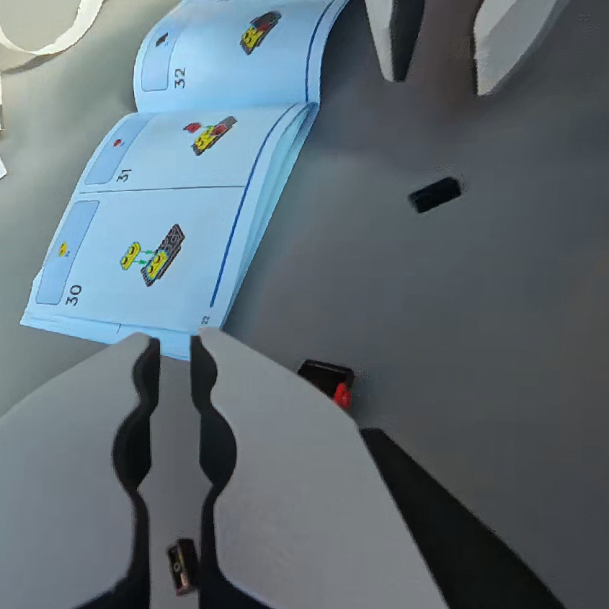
### Estimate the distance from the camera to the spot at pixel (277, 25). (Unit: centimetres) Number only.
29.3

### Estimate the distance from the camera to the open instruction booklet at pixel (193, 163). (Unit: centimetres) Number only.
25.7

### Estimate the distance from the camera to the grey table at pixel (538, 433). (Unit: centimetres) Number only.
18.3

### Estimate the distance from the camera to the spot at pixel (494, 30). (Unit: centimetres) Number only.
19.8

### Estimate the distance from the camera to the spot at pixel (180, 452). (Unit: centimetres) Number only.
20.0

